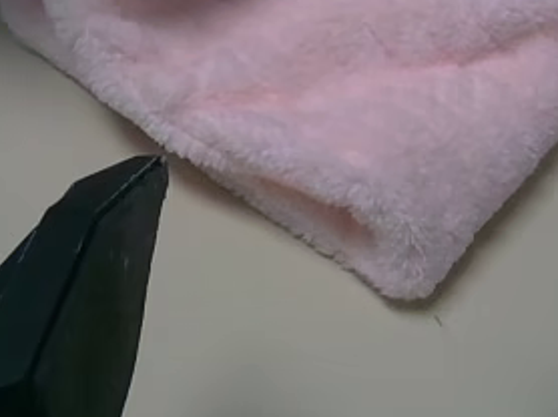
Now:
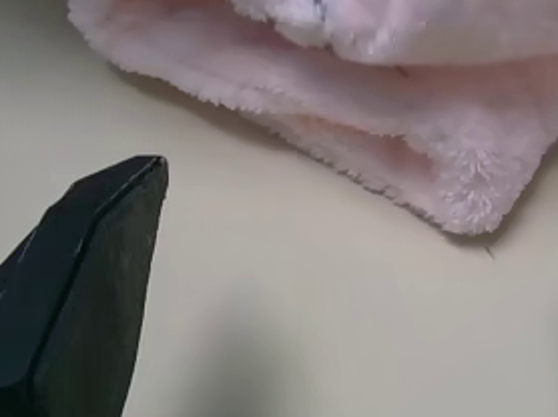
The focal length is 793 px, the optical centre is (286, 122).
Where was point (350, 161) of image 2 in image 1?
[303, 226]
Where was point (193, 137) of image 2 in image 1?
hidden
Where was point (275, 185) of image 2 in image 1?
[234, 243]
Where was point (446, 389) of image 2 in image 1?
out of view
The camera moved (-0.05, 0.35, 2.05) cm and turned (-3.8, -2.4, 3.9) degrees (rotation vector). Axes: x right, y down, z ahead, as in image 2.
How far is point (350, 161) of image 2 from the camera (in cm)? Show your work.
Match in image 1: (303, 226)
Lens distortion: small
Without the rotation = (303, 226) rotated by (3.8, 2.4, -3.9) degrees = (341, 171)
Parallax in y = 171 - 161 = 10 px
Pixels from centre = 171 - 122 = 49 px
Depth = (focal length × move down - pixels from centre × move ahead) / parallax = (793 × 0.35 - 49 × 2.05) / 10 = (277.55 - 100.45) / 10 = 177.1 / 10 = 17.7 cm
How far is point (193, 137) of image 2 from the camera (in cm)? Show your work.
Match in image 1: hidden, so can't triangulate
Depth by eye ≈ 18.6 cm
